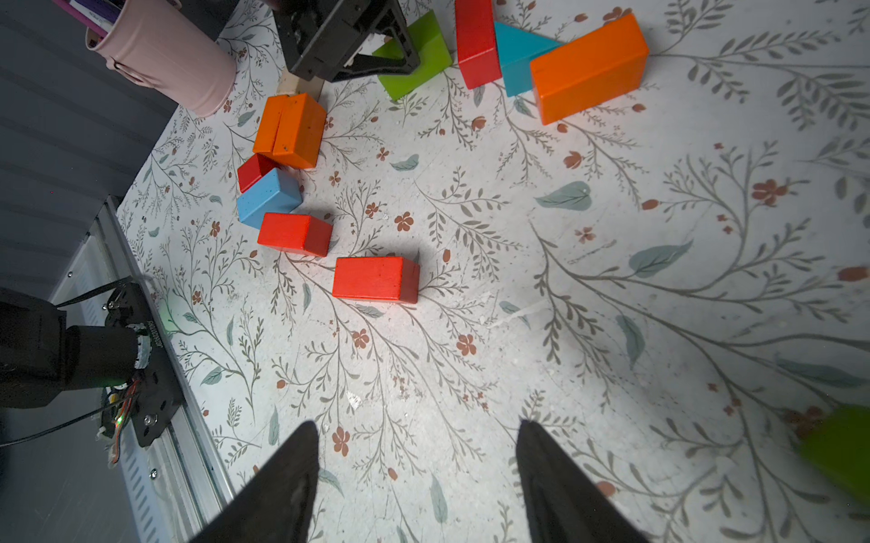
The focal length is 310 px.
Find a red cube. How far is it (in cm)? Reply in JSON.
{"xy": [258, 166], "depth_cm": 30.1}
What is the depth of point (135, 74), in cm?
34.5
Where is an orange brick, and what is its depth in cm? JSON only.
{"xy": [593, 69], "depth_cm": 18.2}
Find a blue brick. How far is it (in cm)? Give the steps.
Position in the image: (273, 195)
Edges: (242, 222), (295, 179)
Apparent size = √((295 − 242)² + (222 − 179)²) = 68 px
Real size ≈ 6.4 cm
Distance from the camera = focal length × real size ÷ apparent size = 310 × 6.4 ÷ 68 = 29.2 cm
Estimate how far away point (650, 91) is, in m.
0.193
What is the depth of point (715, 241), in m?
0.165
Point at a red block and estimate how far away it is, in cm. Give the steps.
Position in the image: (373, 278)
Edges: (334, 275), (418, 281)
Apparent size = √((418 − 334)² + (281 − 275)²) = 84 px
Real size ≈ 6.4 cm
Distance from the camera = focal length × real size ÷ apparent size = 310 × 6.4 ÷ 84 = 23.6 cm
